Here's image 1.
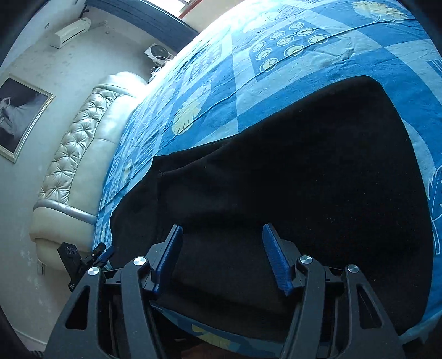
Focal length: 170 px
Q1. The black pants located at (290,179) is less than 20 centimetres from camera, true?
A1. yes

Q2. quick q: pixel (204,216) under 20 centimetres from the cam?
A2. yes

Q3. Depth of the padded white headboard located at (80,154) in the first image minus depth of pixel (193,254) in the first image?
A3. about 81.5 centimetres

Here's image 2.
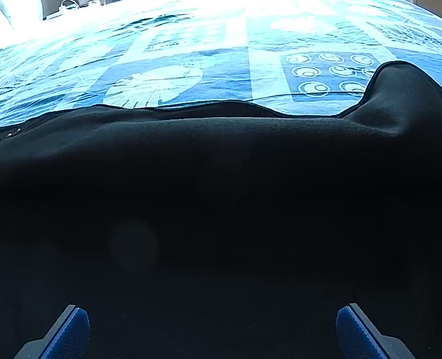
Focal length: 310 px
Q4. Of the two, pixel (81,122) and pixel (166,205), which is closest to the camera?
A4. pixel (166,205)

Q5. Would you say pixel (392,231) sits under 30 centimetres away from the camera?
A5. yes

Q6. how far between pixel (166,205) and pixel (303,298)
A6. about 10.1 centimetres

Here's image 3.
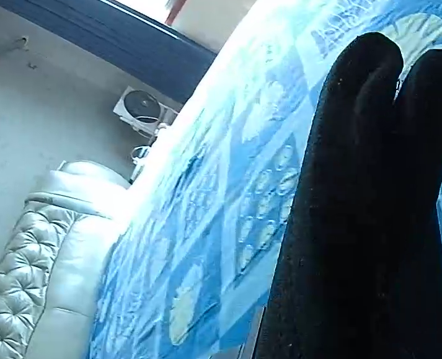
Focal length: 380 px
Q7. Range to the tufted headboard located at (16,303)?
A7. about 150.2 centimetres

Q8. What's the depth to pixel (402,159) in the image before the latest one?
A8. about 16.3 centimetres

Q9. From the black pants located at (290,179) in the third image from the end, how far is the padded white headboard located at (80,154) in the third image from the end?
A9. about 146.8 centimetres

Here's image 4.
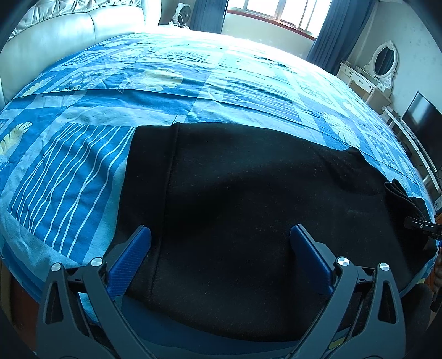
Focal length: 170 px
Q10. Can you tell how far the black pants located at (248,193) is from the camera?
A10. about 12.0 centimetres

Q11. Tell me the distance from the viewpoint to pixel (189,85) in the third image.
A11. about 327.1 centimetres

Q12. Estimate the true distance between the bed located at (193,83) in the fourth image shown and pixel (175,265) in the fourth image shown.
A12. about 30.2 centimetres

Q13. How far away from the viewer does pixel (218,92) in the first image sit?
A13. about 26.8 centimetres

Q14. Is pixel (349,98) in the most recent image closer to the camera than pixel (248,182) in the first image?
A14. no

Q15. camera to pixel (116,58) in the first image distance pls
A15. about 153.5 centimetres

